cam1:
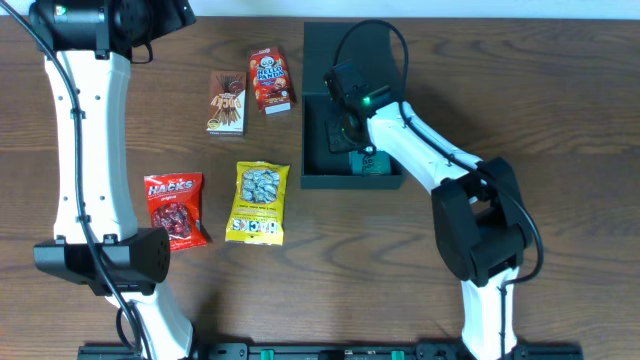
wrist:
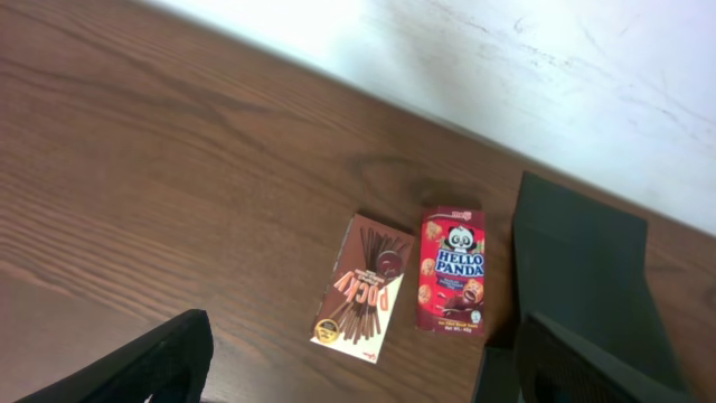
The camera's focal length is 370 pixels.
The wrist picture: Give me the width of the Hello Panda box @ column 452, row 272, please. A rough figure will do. Approx. 7 cm.
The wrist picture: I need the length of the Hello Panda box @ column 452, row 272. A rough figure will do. Approx. 14 cm.
